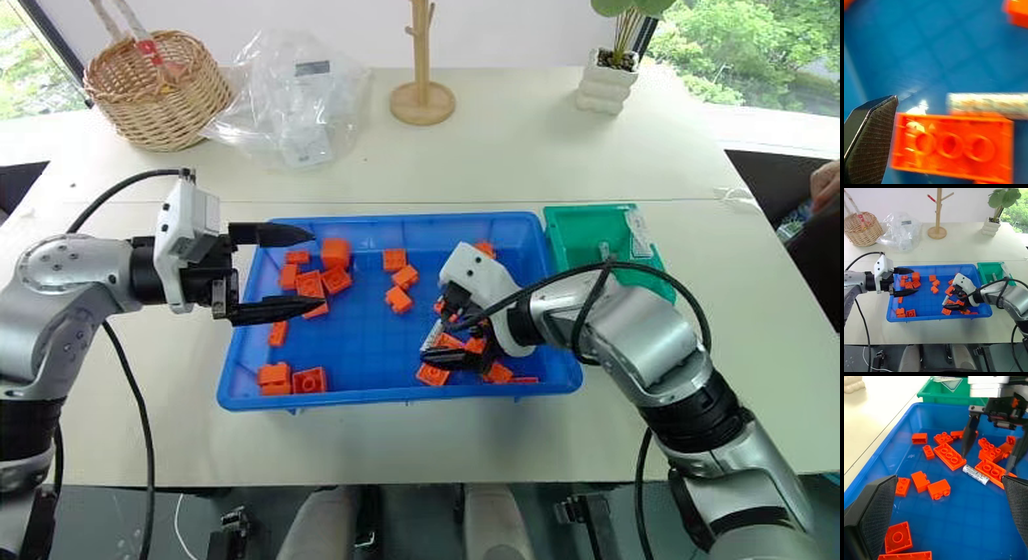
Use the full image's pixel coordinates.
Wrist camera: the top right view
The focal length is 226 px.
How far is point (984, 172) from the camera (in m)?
0.111
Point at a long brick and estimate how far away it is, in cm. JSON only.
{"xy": [952, 146], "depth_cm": 12.0}
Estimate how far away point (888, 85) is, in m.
0.159
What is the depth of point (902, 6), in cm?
17.6
